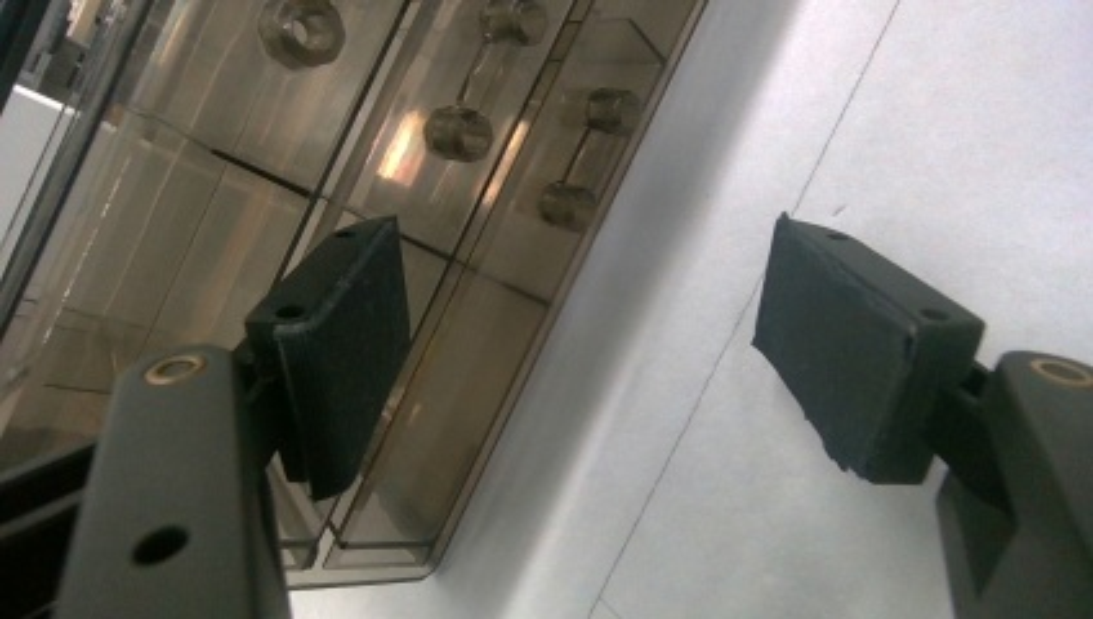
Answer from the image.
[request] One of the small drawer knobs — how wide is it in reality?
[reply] About 0.5 inches
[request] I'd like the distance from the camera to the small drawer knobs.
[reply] About 4.4 inches
